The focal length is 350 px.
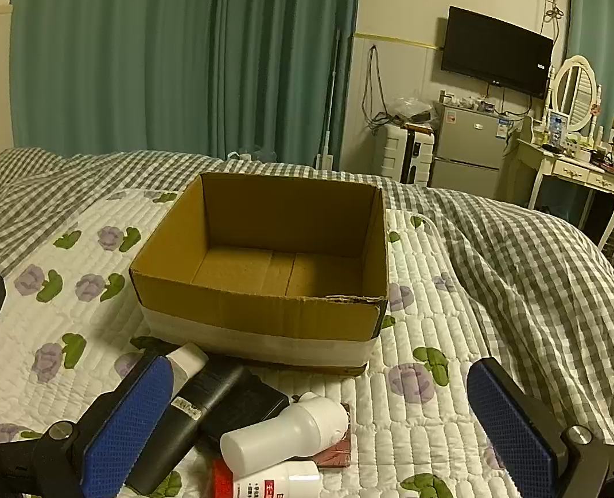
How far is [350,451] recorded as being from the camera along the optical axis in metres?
0.25

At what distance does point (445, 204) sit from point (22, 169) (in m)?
0.97

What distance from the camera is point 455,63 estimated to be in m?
1.81

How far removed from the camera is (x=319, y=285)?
42.4cm

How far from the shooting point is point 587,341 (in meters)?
0.26

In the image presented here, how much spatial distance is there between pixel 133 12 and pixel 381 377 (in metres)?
1.67

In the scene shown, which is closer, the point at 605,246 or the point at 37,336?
the point at 37,336

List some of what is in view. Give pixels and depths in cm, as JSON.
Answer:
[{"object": "red-capped white bottle", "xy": [265, 486], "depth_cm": 20.1}, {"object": "empty brown cardboard box", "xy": [265, 311], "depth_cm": 27.0}, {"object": "dressing table", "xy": [575, 168], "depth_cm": 156.2}, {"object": "long black cylinder", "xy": [185, 431], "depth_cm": 23.4}, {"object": "grey checked duvet", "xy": [540, 259], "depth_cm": 36.7}, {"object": "flat black block", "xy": [248, 408], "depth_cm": 25.3}]

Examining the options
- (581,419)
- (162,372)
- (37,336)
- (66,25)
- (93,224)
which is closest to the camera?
(162,372)

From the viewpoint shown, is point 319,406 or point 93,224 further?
point 93,224

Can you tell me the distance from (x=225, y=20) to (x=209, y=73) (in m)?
0.39

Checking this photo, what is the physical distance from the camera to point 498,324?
0.35 meters

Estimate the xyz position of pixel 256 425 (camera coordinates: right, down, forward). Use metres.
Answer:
(-0.036, 0.120, 0.219)

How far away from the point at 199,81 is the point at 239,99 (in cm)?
30.8

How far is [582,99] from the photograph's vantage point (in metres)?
1.66

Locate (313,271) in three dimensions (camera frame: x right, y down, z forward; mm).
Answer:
(8, 28, 442)

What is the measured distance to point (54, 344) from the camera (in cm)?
28.7

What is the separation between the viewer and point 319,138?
2.28 metres
